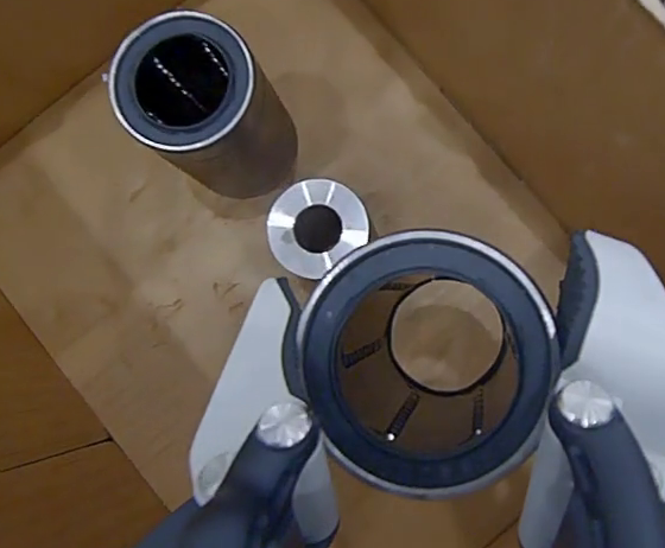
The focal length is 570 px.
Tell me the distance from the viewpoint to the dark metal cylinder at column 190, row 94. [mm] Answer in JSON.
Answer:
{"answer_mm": 234}
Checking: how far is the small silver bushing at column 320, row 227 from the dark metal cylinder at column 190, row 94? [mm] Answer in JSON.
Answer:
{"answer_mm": 73}
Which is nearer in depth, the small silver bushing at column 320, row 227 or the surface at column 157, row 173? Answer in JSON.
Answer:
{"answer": "small silver bushing at column 320, row 227"}
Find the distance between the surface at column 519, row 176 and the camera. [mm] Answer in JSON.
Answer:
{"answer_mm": 250}
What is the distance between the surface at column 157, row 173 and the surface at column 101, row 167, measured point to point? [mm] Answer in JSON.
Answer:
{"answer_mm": 27}
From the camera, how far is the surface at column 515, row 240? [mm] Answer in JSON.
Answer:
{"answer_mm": 248}
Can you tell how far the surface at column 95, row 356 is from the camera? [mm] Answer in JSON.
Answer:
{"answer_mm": 276}
